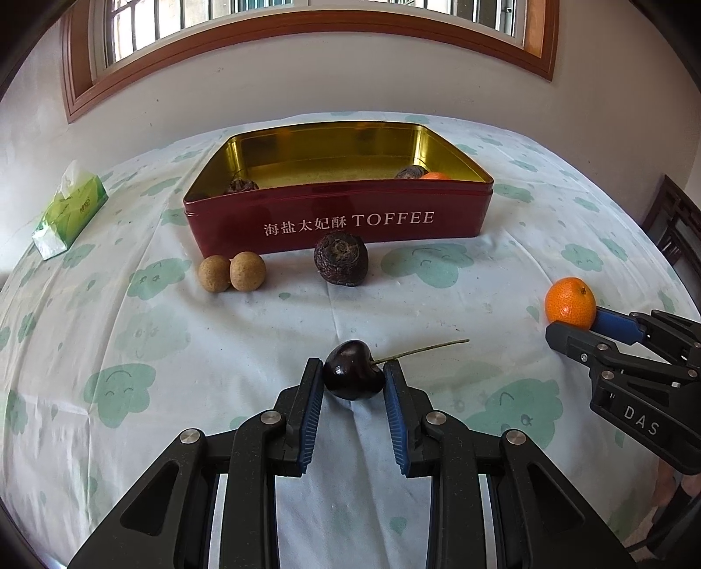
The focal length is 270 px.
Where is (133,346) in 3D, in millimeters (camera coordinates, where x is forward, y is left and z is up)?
(134, 146, -34)

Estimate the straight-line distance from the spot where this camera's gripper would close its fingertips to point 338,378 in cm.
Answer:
2.3

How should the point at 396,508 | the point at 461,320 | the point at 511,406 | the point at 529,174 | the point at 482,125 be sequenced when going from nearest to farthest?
1. the point at 396,508
2. the point at 511,406
3. the point at 461,320
4. the point at 529,174
5. the point at 482,125

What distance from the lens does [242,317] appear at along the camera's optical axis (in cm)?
15.2

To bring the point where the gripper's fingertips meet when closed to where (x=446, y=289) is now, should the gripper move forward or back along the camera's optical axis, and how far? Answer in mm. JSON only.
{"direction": "forward", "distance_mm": 38}

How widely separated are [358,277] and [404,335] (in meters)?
0.045

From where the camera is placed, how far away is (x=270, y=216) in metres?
0.167

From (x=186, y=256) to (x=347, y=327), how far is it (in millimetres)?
146

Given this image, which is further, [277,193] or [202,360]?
[277,193]

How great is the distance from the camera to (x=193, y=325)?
5.79 inches

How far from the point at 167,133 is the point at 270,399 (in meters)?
0.787

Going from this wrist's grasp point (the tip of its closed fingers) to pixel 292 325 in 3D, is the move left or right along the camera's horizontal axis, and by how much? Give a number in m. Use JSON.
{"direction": "left", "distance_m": 0.034}

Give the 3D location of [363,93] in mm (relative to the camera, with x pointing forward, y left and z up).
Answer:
(548, -28, 521)

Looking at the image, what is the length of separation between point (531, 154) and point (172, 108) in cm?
88.7

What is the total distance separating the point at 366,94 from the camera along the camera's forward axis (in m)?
0.550

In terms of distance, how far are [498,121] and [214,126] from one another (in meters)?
0.827

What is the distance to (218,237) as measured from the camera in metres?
0.170

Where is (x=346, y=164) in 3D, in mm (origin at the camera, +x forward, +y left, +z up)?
(293, 8, 157)

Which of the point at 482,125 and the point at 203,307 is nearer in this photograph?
the point at 203,307

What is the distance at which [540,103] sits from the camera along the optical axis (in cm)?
55.4

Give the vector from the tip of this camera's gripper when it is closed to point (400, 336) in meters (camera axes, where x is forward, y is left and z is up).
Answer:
(0.016, -0.027, 0.012)

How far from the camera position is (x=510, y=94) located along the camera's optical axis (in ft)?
1.788

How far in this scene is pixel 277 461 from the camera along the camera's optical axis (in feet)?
0.197

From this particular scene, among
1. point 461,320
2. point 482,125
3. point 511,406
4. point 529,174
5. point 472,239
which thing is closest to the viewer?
point 511,406

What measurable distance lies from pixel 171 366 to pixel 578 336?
23.7 cm

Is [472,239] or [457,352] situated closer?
[457,352]

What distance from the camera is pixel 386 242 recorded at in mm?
200
